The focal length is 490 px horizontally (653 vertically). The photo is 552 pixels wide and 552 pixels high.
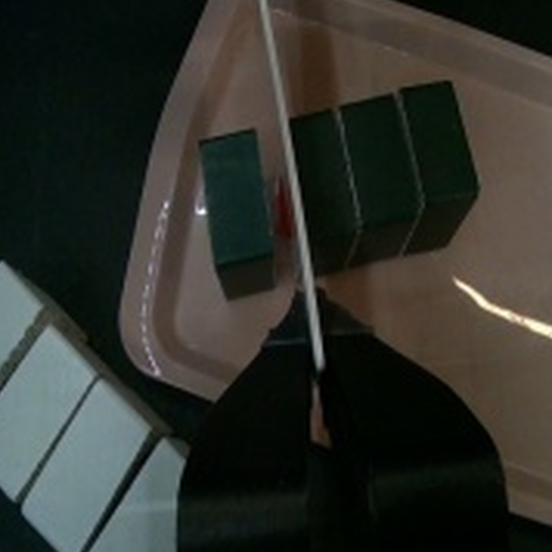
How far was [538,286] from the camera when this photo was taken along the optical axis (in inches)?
7.72

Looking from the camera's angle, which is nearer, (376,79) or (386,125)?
(386,125)

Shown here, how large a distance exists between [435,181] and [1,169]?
0.173 meters

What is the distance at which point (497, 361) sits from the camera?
19.1cm

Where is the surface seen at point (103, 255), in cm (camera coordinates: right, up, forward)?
(-6.9, 0.6, 20.0)

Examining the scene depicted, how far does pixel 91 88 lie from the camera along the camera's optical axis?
21.3cm

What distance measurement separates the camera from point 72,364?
6.24 inches

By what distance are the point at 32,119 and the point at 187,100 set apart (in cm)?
6.7

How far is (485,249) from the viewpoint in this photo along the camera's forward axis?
0.198 meters

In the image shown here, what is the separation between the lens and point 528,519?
182mm

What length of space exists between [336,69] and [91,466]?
150 mm

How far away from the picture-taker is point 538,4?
220 millimetres

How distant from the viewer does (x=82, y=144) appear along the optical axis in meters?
0.208

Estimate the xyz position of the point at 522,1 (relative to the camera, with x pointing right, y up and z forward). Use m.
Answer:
(0.117, 0.098, 0.220)

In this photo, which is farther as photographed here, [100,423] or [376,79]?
[376,79]

